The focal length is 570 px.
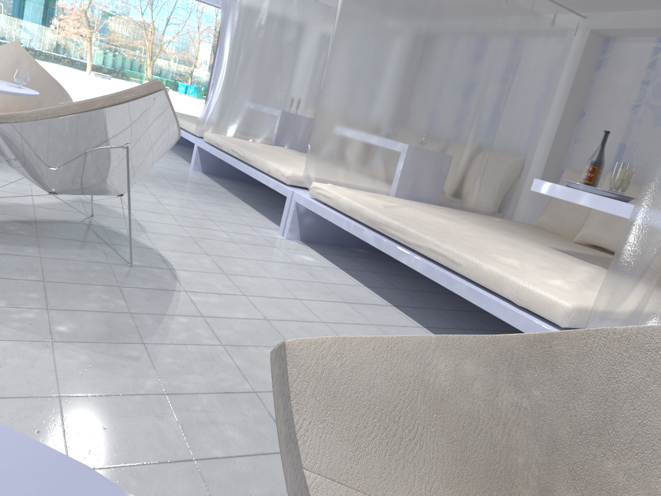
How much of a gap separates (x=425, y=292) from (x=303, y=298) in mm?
920

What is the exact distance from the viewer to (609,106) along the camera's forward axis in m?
4.24

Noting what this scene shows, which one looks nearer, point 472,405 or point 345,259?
point 472,405

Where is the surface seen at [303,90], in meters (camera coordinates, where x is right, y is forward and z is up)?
(-0.27, 5.81, 1.60)

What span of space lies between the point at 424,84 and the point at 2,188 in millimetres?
2592

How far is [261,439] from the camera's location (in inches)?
54.3

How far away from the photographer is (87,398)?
136 centimetres

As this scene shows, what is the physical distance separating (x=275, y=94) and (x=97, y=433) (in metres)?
4.80

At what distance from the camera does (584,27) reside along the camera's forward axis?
14.0ft

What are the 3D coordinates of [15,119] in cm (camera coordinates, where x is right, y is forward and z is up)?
(-113, 205, 46)

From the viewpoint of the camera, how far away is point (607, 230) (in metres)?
3.70

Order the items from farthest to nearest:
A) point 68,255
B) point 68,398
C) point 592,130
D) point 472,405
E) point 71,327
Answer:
point 592,130, point 68,255, point 71,327, point 68,398, point 472,405

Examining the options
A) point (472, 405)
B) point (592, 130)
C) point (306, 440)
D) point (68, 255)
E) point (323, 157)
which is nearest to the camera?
point (306, 440)

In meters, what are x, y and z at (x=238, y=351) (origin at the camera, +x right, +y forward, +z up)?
(-0.29, 1.83, -0.33)

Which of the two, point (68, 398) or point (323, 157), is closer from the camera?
point (68, 398)

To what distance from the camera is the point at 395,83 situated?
3693 millimetres

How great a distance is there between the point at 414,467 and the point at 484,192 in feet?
12.4

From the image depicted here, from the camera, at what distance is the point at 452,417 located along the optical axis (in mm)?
855

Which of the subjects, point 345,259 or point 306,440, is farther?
point 345,259

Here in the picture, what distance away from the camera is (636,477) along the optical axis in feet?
2.64

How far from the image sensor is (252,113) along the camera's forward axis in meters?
5.59

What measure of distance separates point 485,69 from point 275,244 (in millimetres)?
1954

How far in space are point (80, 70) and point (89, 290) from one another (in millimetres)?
8021
